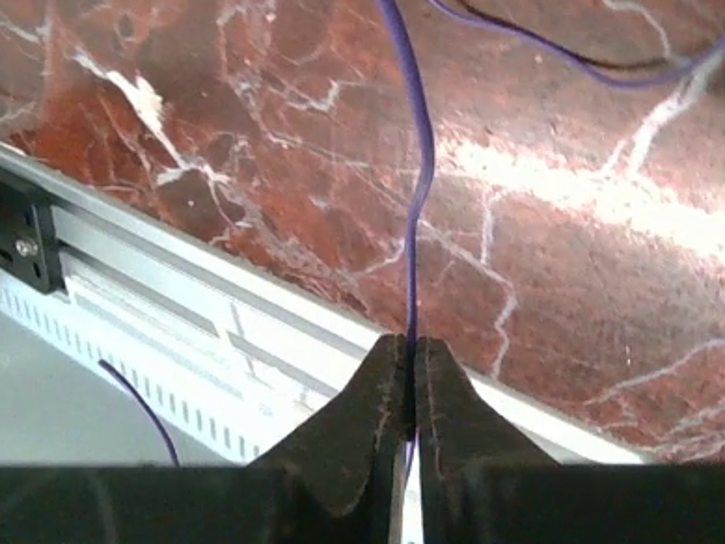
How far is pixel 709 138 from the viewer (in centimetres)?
19.3

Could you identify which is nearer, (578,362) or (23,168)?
(578,362)

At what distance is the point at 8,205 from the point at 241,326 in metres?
0.179

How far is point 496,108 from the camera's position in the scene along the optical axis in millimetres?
231

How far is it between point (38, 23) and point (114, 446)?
271mm

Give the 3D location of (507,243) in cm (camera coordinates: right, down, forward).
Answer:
(5.0, -1.0, 24.8)

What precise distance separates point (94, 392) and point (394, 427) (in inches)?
17.20

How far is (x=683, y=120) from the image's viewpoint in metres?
0.195

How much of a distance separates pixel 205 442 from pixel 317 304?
14.7 cm

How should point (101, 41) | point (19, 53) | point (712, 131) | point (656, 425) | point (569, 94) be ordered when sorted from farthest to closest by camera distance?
point (19, 53) > point (101, 41) > point (656, 425) > point (569, 94) > point (712, 131)

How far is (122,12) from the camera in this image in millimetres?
331

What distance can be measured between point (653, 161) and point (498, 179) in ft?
0.173

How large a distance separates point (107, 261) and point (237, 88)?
0.165 meters

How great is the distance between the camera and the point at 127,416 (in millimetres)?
472

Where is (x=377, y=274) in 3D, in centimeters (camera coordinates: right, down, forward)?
(0.6, 0.1, 29.2)

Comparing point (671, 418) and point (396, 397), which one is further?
point (671, 418)

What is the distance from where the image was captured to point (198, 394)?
16.13 inches

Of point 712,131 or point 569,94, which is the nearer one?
point 712,131

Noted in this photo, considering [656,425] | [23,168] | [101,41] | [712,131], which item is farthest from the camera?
[23,168]

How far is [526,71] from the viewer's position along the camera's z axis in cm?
22.0

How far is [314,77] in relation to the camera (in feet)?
0.900

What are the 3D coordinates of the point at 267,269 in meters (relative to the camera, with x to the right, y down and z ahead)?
(-0.042, -0.001, 0.335)

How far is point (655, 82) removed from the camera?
0.644 feet
